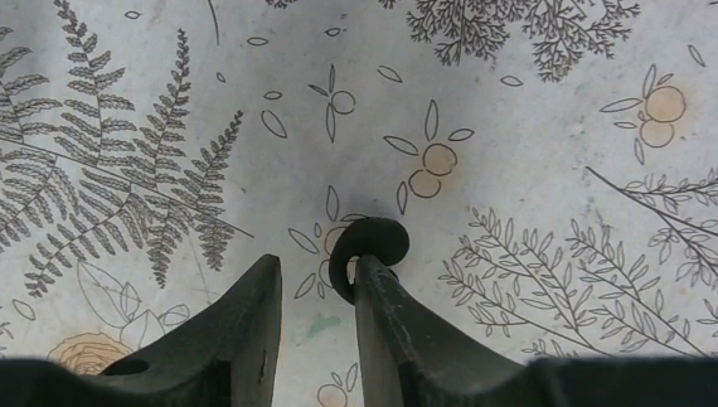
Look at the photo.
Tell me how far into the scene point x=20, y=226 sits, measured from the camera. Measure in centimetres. 16.7 centimetres or so.
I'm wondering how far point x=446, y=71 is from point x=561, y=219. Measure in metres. About 0.053 metres.
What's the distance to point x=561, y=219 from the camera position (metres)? Estimated at 0.159 metres.
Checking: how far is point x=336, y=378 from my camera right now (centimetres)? It's 17.3 centimetres away.
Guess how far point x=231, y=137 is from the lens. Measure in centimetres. About 15.8 centimetres.
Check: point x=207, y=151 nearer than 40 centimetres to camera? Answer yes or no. Yes.
